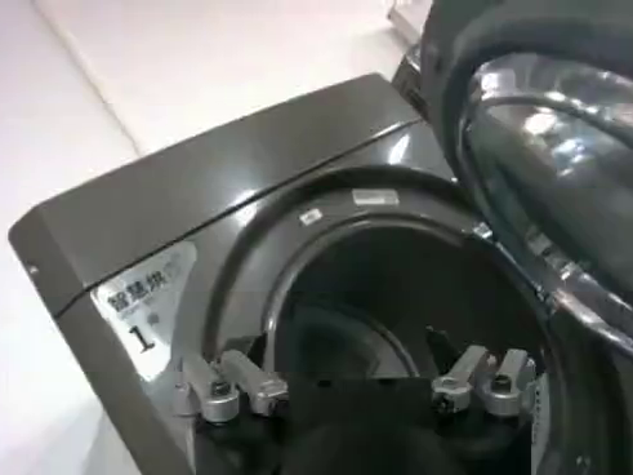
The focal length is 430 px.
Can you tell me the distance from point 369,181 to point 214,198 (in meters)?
0.225

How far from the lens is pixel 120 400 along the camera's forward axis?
0.454 meters

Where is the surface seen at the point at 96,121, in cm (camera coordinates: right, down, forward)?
(-76.0, -39.8, 149.5)

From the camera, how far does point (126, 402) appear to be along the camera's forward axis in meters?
0.452

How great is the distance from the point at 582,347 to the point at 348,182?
400 millimetres

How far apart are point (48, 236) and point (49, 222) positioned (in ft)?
0.055

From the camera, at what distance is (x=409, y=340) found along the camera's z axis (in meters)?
0.630

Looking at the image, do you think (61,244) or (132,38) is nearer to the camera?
(61,244)

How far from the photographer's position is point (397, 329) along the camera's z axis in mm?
632

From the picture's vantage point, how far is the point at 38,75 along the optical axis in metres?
1.528

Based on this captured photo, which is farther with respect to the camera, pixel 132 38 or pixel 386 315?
pixel 132 38

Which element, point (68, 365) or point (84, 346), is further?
point (68, 365)

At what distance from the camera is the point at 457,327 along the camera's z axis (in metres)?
0.644

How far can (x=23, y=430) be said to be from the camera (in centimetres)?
99.3

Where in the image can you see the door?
(601, 232)

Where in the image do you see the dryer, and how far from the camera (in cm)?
(215, 168), 58.9 cm

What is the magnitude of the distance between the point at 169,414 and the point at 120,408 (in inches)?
2.22

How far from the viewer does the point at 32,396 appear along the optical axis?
3.387 feet

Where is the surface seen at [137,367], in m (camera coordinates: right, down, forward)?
(-0.190, 0.138, 0.457)
